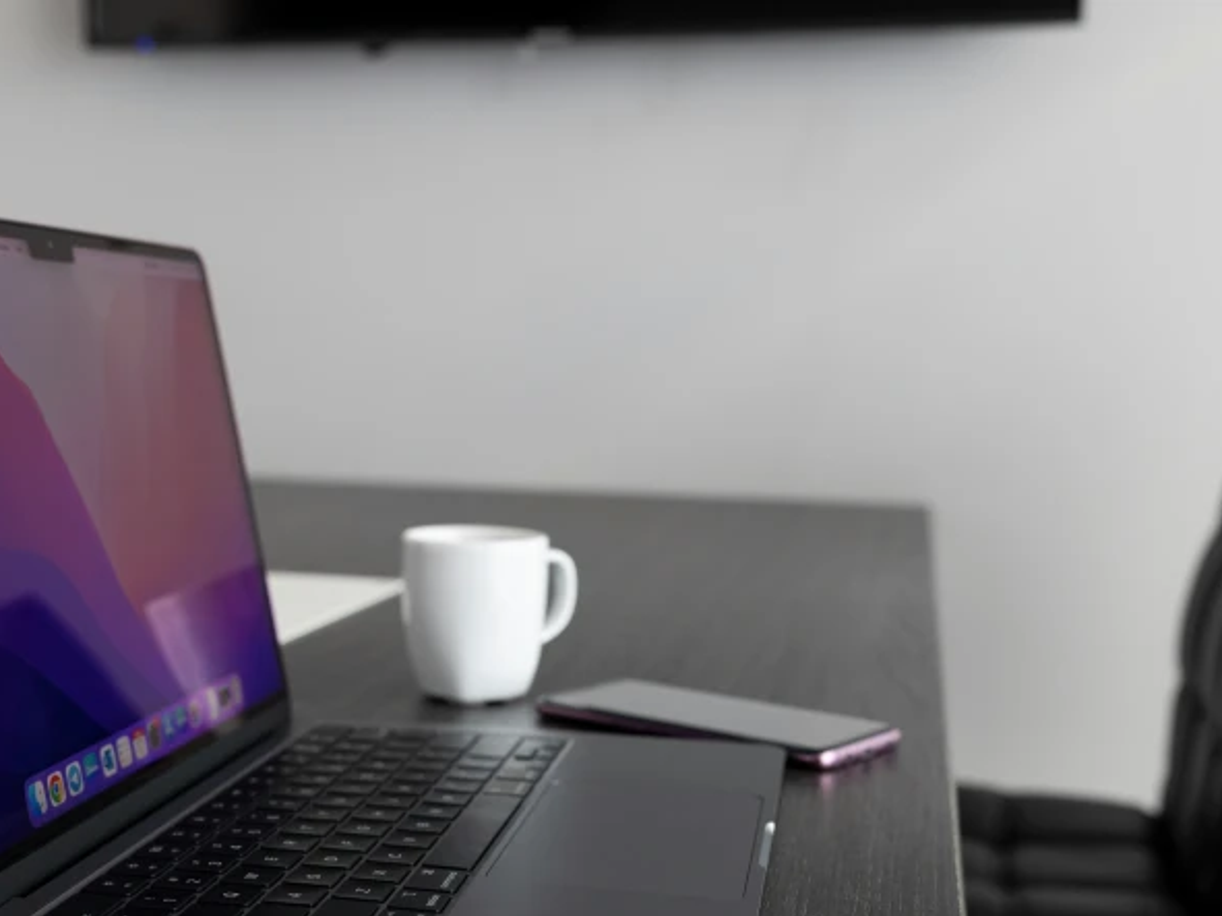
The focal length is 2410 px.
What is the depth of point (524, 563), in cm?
102.6
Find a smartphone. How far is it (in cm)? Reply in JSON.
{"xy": [722, 720], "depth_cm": 97.0}
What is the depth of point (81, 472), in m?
0.849
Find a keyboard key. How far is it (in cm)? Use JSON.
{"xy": [472, 832], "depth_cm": 80.6}
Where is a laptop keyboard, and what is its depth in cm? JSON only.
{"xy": [323, 844], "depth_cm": 78.7}
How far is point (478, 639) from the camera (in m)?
1.010
